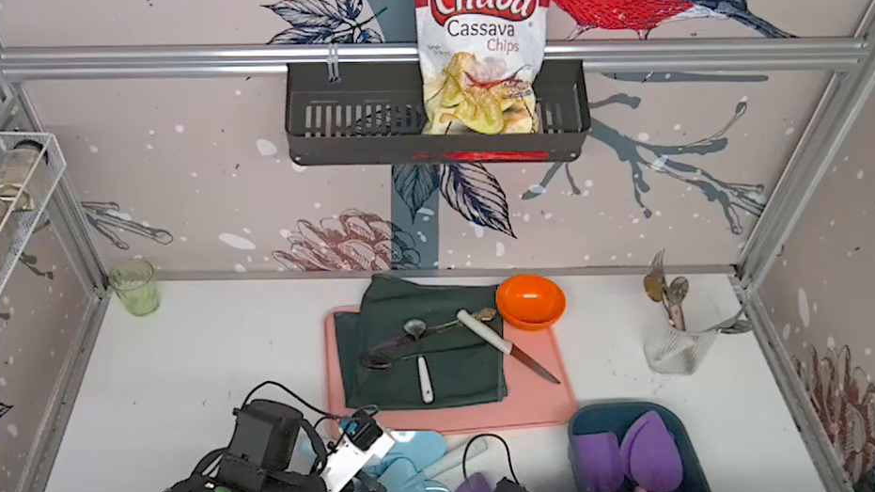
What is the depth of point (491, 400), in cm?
104.8
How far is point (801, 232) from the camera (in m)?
1.151
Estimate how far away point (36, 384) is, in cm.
114.3
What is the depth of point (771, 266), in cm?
122.2
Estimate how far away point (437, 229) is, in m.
1.230
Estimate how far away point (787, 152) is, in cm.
110.7
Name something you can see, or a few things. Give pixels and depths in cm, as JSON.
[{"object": "clear cup with utensils", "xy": [667, 343], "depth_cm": 103.3}, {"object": "white handled small spoon", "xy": [425, 380], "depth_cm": 107.3}, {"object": "dark green cloth", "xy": [407, 348], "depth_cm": 112.1}, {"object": "dark metal spoon", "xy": [381, 357], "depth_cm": 110.2}, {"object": "small green glass", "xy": [133, 279], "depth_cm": 118.6}, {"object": "white handled knife", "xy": [467, 320], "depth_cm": 113.9}]
